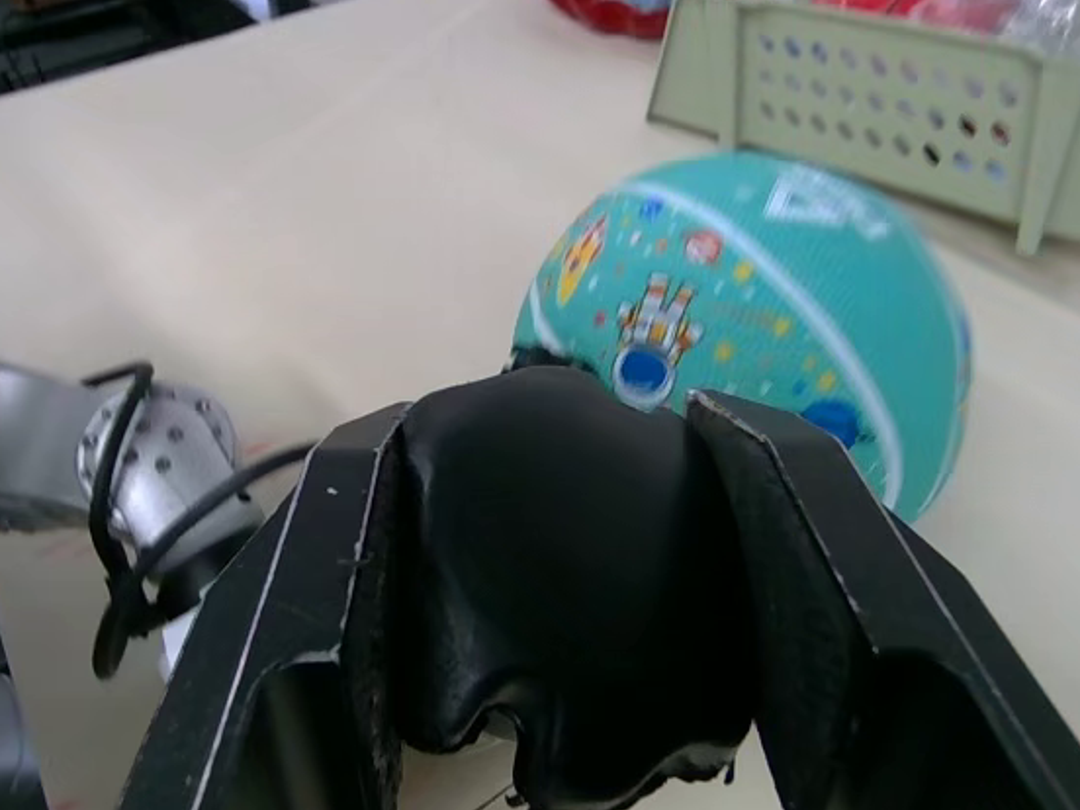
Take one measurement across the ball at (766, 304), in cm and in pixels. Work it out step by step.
Real span ≈ 14.9 cm
Opposite edges: (573, 224), (967, 387)
Apparent span = √((967 − 573)² + (387 − 224)²) = 426 px
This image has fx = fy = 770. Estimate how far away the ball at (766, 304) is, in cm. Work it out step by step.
Depth = focal length × real span / apparent span = 770 × 14.9 / 426 = 26.9 cm
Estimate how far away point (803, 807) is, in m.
0.06
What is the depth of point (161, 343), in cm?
44.4
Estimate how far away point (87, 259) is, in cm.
50.5
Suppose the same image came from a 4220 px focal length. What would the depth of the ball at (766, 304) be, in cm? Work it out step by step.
Depth = focal length × real span / apparent span = 4220 × 14.9 / 426 = 147.6 cm
